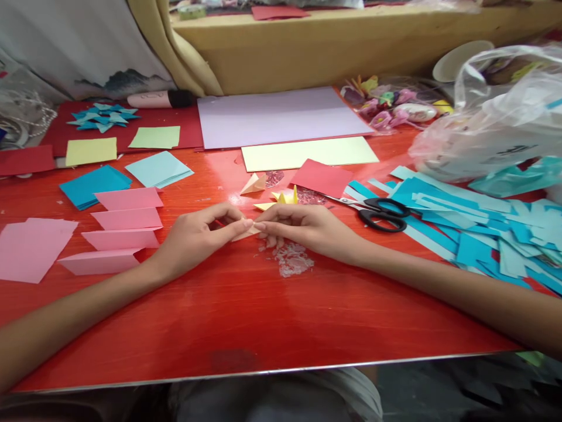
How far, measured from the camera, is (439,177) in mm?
336

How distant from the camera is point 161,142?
11.35 inches

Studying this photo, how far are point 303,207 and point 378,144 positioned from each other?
0.887ft

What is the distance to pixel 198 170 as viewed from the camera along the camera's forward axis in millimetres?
273

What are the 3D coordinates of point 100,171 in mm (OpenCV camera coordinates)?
(-283, -85, 233)

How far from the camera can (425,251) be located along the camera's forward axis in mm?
265

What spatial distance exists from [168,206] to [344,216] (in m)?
0.24

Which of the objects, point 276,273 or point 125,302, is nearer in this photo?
point 125,302

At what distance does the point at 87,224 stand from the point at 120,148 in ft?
0.61

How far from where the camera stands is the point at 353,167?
33.0cm

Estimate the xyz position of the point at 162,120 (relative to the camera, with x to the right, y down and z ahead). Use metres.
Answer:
(-0.233, -0.240, 0.328)

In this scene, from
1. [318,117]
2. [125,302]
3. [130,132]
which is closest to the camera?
[125,302]

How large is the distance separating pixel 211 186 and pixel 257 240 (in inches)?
4.98

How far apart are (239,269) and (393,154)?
34.7 cm

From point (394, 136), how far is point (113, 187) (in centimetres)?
48.2

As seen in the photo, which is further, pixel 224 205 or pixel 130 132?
pixel 130 132

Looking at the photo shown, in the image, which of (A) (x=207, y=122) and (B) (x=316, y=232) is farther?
(A) (x=207, y=122)

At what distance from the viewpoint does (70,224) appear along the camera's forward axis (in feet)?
0.59

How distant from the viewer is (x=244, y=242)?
219mm

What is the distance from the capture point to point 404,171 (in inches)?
13.43

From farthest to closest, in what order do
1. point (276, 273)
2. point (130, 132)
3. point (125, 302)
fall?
point (130, 132), point (276, 273), point (125, 302)

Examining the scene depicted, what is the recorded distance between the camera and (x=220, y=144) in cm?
30.9

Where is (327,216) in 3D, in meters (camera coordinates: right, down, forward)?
(0.041, 0.007, 0.194)
